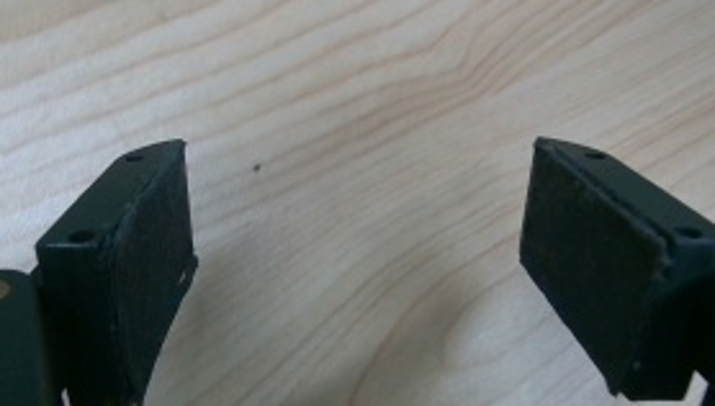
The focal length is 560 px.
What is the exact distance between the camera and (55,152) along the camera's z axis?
11.7 cm

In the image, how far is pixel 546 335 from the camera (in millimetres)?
120

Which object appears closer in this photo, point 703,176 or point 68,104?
point 68,104

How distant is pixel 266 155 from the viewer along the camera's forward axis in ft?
0.41

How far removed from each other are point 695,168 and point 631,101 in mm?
23

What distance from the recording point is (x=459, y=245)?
12.5 centimetres

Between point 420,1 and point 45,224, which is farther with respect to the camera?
point 420,1

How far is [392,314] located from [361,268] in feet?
0.04

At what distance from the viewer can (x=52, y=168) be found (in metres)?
0.12

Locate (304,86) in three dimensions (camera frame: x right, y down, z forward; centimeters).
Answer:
(-1.3, -2.8, 13.4)

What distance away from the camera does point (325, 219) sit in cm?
12.1

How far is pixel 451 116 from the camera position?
138 mm

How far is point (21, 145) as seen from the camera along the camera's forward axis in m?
0.12

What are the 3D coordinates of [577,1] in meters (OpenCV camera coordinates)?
(0.062, -0.057, 0.160)

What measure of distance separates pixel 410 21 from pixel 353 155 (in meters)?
0.04

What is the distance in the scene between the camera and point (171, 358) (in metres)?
0.10

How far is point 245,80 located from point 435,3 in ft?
0.19

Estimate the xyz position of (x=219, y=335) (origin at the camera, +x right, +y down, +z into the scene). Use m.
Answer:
(-0.027, 0.026, 0.108)

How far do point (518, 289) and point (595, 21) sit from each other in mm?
83

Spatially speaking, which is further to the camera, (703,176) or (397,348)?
(703,176)

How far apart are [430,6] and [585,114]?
0.160ft
